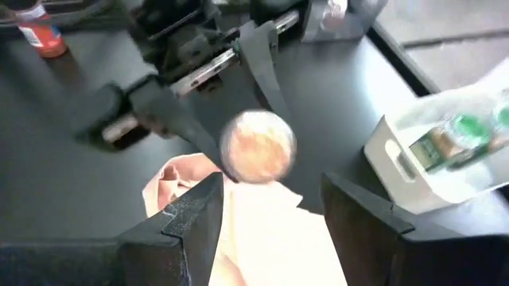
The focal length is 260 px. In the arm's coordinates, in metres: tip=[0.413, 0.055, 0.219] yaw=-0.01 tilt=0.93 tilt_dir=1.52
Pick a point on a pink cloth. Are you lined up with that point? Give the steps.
Pink cloth: at (276, 251)
Spot straight below the gripper: (251, 257)
Error right in the picture ≈ 0.029 m
Error up in the picture ≈ 0.010 m
Picture right, in the arm's axes = (cos(yaw), sin(yaw)) = (cos(-0.01), sin(-0.01)) = (1.000, -0.010)
Picture up, in the arm's axes = (-sin(yaw), cos(yaw)) = (0.010, 1.000)
Move = error right × picture right + error up × picture up = 0.029 × (1.000, -0.010) + 0.010 × (0.010, 1.000) = (0.029, 0.010) m
New position = tip + move = (0.413, 0.055) + (0.029, 0.010) = (0.442, 0.065) m
Length of the move = √(0.029² + 0.010²) = 0.031 m
Lined up (within 0.02 m)? 0.031 ≥ 0.02, so no
